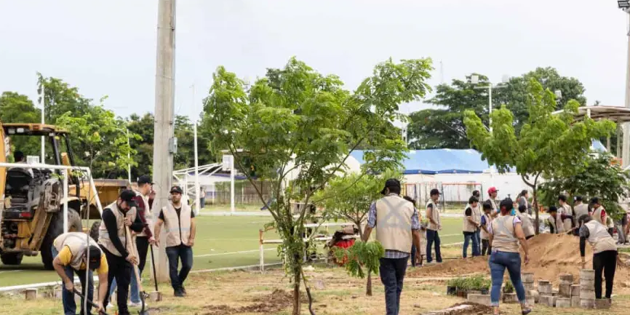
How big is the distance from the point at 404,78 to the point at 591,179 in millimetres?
16778

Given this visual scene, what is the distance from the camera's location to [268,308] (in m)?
14.9

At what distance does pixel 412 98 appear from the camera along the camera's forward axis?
13497mm

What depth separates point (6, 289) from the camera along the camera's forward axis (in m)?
15.7

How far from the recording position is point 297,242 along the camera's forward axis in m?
13.4

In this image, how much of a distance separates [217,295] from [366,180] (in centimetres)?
415

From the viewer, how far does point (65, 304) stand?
12134 mm

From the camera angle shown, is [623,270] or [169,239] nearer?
[169,239]

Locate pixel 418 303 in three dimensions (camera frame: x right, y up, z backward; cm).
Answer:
(155, -219, -1589)

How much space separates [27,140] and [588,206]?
4261 cm

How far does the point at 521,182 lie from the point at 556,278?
47.8 metres

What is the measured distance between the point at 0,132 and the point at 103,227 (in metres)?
8.47

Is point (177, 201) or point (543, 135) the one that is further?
point (543, 135)

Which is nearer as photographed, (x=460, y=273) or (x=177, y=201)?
(x=177, y=201)

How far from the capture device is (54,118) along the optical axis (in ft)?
211

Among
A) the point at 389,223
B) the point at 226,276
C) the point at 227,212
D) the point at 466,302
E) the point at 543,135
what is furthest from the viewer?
the point at 227,212

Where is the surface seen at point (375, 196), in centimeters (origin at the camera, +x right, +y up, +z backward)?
(95, -61, -1659)

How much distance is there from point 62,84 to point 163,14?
46.8m

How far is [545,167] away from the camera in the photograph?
27.3 meters

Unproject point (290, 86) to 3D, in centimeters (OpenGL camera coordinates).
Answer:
(-32, 94, -1393)

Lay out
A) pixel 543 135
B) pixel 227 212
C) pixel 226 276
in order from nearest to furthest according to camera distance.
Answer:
pixel 226 276, pixel 543 135, pixel 227 212

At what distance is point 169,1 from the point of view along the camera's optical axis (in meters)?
18.6

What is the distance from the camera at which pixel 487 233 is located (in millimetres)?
22643
